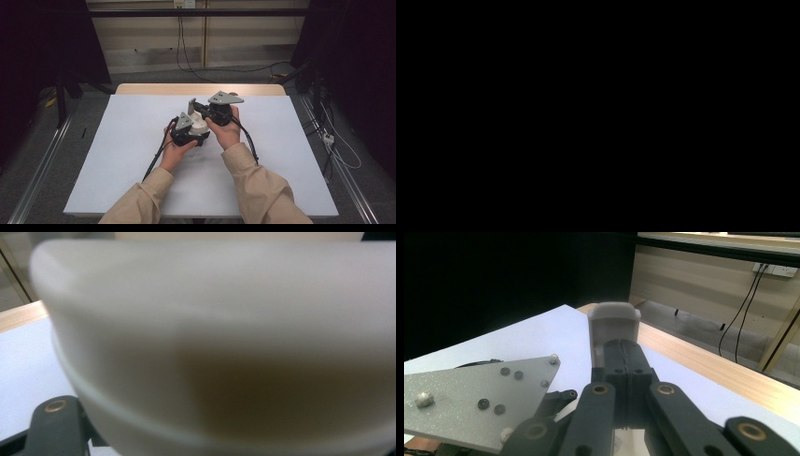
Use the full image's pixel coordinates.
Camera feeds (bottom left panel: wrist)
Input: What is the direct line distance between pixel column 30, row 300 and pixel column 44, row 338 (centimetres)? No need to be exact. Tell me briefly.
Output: The distance of pixel column 30, row 300 from pixel column 44, row 338 is about 124 centimetres.
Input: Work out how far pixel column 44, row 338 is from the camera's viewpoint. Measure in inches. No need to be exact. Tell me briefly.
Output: The depth of pixel column 44, row 338 is 8 inches.
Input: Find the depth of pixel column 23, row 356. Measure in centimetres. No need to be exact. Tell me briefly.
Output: The distance between the lens and pixel column 23, row 356 is 18 centimetres.
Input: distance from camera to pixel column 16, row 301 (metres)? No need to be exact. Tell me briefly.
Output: The depth of pixel column 16, row 301 is 1.09 metres.
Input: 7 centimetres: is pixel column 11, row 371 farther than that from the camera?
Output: yes
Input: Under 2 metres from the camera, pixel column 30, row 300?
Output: yes
